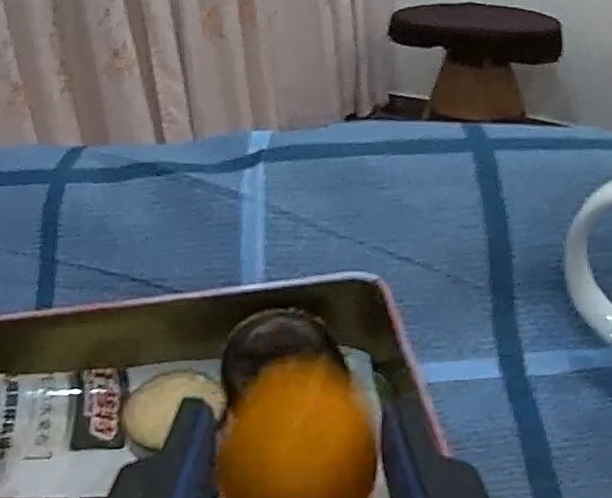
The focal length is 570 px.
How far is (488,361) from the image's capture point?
8.29 inches

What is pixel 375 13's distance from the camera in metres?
2.260

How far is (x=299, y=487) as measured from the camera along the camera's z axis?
99 millimetres

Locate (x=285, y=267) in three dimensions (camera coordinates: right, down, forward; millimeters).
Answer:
(-8, 8, 236)

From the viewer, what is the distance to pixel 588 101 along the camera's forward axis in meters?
2.116

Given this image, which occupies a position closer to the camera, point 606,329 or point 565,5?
point 606,329

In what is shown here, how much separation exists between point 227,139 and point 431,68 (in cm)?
230.9

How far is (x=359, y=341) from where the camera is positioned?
19.9 centimetres

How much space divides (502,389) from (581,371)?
35 mm

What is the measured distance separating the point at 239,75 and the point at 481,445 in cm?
168.1

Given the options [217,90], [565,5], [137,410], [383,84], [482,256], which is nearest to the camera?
[137,410]

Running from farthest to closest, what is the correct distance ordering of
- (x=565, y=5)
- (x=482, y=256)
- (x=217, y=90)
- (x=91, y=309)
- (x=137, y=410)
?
(x=565, y=5)
(x=217, y=90)
(x=482, y=256)
(x=91, y=309)
(x=137, y=410)

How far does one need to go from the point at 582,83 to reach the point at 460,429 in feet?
7.628

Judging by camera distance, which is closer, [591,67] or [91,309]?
[91,309]

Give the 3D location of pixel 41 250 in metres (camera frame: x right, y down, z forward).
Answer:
(-0.131, 0.000, 0.258)

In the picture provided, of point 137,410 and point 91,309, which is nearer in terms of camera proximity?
point 137,410

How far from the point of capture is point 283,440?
3.98 inches

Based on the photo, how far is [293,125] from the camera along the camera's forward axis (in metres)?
2.058

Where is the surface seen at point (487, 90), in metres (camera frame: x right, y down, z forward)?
(0.625, -0.548, 1.824)

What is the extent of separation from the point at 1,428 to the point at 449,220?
7.98 inches

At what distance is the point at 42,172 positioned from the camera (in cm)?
27.5

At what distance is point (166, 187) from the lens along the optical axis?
26.0cm

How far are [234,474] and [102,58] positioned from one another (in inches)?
53.06
